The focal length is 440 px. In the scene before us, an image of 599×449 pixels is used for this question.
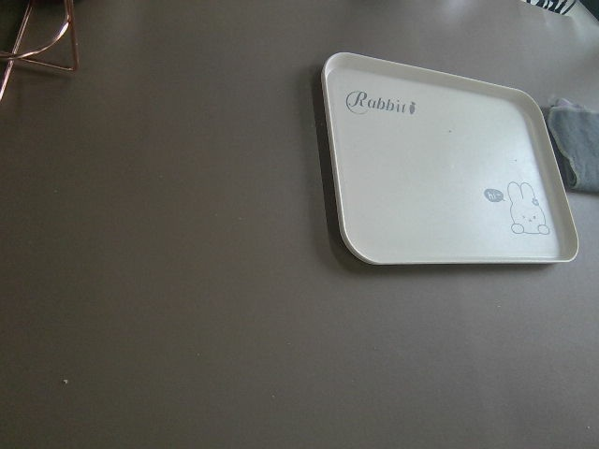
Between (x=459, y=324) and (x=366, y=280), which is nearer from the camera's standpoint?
(x=366, y=280)

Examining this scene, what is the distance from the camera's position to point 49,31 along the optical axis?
0.342 m

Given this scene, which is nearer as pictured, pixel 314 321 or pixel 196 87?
pixel 314 321

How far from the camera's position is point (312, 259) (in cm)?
37.1

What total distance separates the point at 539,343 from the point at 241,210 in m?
0.331

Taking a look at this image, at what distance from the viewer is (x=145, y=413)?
28.8 centimetres

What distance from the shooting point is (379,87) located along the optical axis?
464mm

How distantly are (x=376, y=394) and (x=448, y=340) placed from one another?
0.092 m

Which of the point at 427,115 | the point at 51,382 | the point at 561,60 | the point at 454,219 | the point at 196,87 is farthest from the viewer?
the point at 561,60

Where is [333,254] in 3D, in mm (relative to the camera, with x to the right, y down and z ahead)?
(29, 24, 381)

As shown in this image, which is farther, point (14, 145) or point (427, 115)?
point (427, 115)

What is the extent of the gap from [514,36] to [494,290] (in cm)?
37.6

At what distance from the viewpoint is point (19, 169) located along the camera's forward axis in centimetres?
30.3

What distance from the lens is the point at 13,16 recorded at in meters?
0.334

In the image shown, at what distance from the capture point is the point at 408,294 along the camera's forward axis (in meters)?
0.398

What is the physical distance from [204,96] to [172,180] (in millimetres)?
86

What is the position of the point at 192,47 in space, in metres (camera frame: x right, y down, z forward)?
(-0.096, -0.161, 0.389)

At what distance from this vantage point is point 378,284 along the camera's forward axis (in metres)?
0.389

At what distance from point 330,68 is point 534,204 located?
282 millimetres

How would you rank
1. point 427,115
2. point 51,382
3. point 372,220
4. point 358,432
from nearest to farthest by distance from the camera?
point 51,382 → point 358,432 → point 372,220 → point 427,115

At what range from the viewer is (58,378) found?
275 millimetres

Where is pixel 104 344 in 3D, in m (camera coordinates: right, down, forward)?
(-0.131, 0.079, 0.291)

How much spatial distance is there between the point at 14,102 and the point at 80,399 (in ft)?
0.709
